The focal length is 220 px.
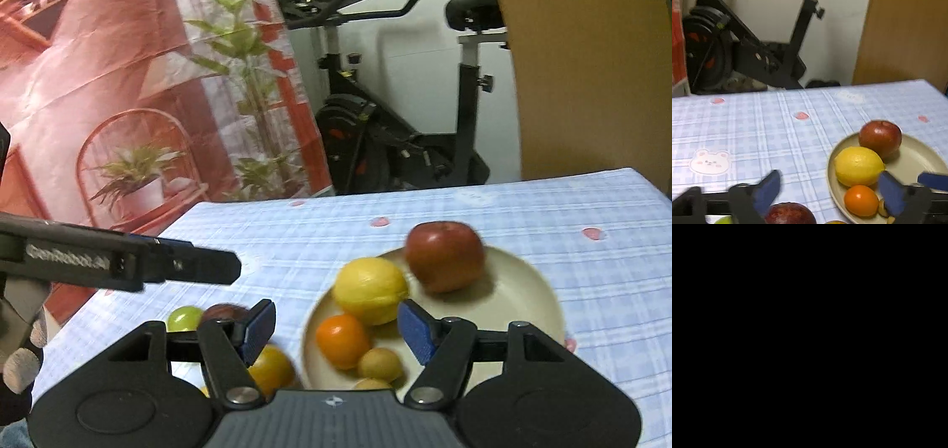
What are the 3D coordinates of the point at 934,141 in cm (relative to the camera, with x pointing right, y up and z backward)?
(24.2, -5.6, -37.9)

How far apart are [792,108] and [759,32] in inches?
37.04

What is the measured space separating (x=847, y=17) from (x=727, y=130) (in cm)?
100.6

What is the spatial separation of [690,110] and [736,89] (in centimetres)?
91.2

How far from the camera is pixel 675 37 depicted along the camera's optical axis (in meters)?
0.88

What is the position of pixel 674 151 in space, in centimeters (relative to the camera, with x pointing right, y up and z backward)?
(-22.3, -6.1, -30.6)

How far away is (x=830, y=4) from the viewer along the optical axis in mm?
1095

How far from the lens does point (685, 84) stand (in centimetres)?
105.9

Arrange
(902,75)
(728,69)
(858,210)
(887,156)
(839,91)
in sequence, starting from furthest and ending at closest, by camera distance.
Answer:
1. (728,69)
2. (902,75)
3. (839,91)
4. (887,156)
5. (858,210)

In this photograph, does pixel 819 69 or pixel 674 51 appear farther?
pixel 819 69

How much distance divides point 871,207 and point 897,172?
97 millimetres

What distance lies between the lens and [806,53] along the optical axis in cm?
124.7

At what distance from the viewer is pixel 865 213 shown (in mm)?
234

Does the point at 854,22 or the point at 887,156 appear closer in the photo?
the point at 887,156

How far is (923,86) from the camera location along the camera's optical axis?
0.58m

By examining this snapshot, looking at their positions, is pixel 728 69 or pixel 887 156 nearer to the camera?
pixel 887 156

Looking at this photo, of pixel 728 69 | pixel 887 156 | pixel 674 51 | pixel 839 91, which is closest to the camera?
pixel 887 156

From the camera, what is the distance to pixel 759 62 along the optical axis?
1.05 metres

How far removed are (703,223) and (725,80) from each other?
47.19 inches

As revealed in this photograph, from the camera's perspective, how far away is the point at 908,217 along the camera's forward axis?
2.71 inches

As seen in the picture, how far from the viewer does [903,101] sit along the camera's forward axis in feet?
1.60

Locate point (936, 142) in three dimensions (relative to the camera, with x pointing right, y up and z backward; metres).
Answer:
(0.245, -0.059, -0.377)

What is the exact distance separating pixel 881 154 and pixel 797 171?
0.404 ft
